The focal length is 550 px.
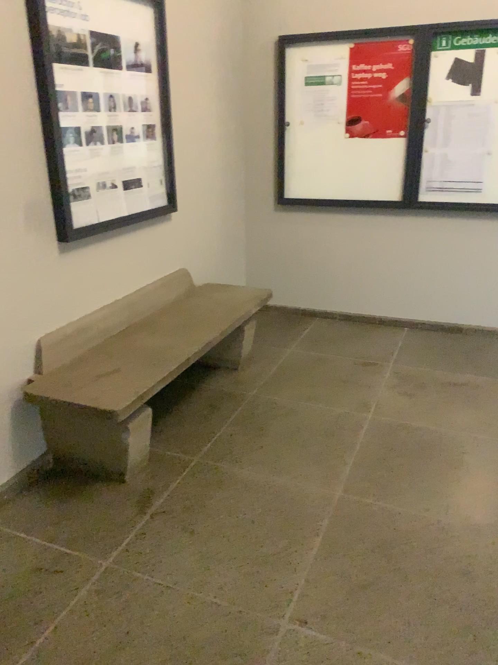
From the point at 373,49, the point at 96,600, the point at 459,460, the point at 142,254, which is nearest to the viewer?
the point at 96,600

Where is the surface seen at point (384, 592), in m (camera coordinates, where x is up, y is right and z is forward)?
(-0.89, 0.45, 1.84)

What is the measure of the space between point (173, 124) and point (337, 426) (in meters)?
1.96

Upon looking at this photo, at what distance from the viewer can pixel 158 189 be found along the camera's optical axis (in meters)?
3.17

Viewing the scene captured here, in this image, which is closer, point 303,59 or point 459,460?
point 459,460

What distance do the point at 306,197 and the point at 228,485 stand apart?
95.8 inches

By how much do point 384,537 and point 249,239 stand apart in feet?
9.10

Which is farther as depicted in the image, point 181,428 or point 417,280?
point 417,280

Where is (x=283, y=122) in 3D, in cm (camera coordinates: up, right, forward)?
(147, 25, 397)

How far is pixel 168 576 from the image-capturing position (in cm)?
191

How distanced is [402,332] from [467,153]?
4.20ft

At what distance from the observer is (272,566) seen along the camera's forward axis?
1.95 meters

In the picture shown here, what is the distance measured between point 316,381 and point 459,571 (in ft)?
4.98

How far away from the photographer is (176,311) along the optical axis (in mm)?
3193

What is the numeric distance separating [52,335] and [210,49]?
219cm

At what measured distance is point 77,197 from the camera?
2.57m

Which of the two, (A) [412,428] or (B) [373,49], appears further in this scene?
(B) [373,49]

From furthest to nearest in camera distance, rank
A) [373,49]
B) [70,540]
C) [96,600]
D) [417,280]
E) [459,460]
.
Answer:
[417,280] → [373,49] → [459,460] → [70,540] → [96,600]

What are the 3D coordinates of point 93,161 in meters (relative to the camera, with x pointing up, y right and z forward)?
(0.78, -0.74, 2.62)

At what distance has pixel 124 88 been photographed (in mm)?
2779

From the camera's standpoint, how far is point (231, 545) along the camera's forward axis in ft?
6.72

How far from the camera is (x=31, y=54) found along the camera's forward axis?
2180 millimetres

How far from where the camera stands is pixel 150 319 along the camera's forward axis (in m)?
3.07
